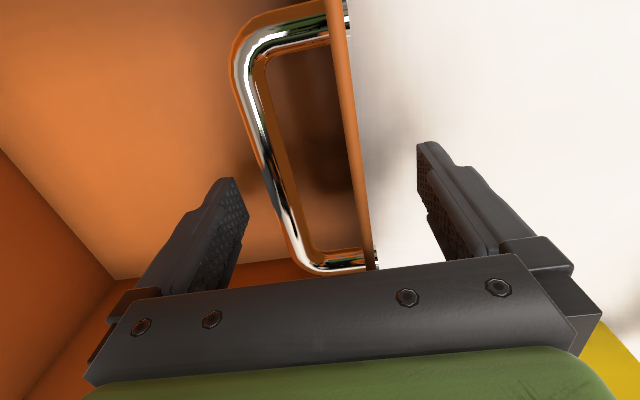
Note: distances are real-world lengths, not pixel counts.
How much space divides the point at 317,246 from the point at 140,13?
0.162m

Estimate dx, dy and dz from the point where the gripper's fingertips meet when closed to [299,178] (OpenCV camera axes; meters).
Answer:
(-0.016, -0.004, 0.021)

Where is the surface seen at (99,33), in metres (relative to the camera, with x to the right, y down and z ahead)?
(-0.104, -0.078, 0.134)

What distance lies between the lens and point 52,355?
0.177 meters

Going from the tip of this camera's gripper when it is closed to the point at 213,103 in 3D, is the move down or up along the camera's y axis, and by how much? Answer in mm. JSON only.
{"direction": "up", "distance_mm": 42}

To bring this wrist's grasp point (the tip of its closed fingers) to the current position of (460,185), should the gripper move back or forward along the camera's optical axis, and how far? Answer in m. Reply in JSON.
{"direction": "back", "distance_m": 0.050}

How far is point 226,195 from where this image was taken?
140 millimetres

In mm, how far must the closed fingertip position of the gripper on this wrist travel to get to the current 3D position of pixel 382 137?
49

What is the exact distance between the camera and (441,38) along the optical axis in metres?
0.143

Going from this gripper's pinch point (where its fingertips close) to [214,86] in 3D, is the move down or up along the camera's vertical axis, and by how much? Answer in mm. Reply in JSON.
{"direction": "up", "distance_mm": 49}

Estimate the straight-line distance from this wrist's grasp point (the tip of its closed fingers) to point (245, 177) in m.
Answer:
0.054

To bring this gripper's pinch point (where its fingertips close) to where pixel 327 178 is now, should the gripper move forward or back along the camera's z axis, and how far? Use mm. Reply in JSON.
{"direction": "forward", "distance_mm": 21}

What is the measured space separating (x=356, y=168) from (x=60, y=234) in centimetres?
22.7

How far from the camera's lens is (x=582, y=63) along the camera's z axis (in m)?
0.148

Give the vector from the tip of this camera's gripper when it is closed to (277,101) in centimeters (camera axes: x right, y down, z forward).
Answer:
(-2.6, -4.3, -0.4)

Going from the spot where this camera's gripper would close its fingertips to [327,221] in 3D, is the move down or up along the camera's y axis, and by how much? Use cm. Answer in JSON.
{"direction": "down", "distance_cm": 2.4}

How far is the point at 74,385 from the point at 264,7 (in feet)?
0.733

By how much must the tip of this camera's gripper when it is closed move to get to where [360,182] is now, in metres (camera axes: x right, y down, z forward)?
(0.006, 0.005, -0.087)

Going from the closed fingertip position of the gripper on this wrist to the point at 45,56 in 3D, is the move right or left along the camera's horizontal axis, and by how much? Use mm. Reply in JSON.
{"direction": "left", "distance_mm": 138}

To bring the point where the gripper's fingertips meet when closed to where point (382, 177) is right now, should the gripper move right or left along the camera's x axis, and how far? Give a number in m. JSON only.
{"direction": "right", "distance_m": 0.038}
